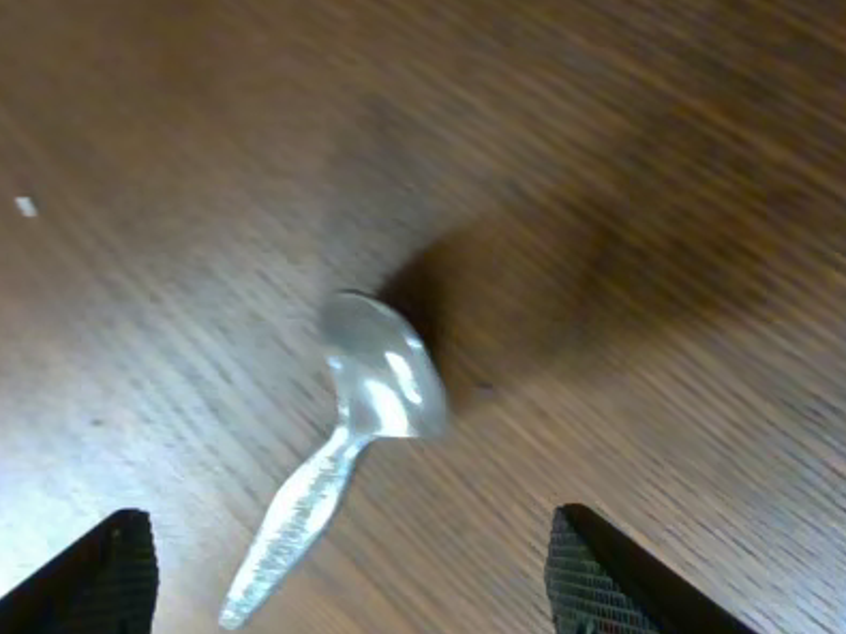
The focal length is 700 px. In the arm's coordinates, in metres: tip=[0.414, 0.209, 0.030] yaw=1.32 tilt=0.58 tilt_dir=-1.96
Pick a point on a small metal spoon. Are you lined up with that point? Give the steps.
Small metal spoon: pixel (390, 393)
Going straight down, the gripper lands at: (464, 426)
Offset right in the image: about -0.013 m
Offset up in the image: about 0.005 m
Image right, in the arm's axes = (cos(yaw), sin(yaw)) = (cos(1.32), sin(1.32)) = (0.248, 0.969)
Image up, in the arm's axes = (-sin(yaw), cos(yaw)) = (-0.969, 0.248)
Move = offset right * image right + offset up * image up = -0.013 * (0.248, 0.969) + 0.005 * (-0.969, 0.248) = (-0.008, -0.011) m
New position = tip + move = (0.414, 0.209) + (-0.008, -0.011) = (0.406, 0.198) m
Distance to move = sqrt((-0.008)^2 + (-0.011)^2) = 0.014 m
Lined up (within 0.02 m)? 0.014 < 0.02, so yes
